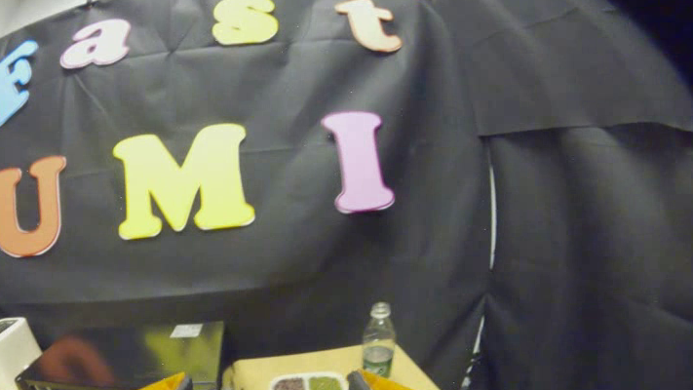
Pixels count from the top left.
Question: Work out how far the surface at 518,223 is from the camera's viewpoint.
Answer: 81.7 centimeters

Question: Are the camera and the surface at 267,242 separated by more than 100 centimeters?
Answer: Nope

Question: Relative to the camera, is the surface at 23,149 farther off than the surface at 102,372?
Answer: Yep

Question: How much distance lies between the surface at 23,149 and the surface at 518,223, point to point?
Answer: 143.2 centimeters

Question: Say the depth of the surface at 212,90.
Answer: 73.1 centimeters

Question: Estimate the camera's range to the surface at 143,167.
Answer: 65.6 centimeters

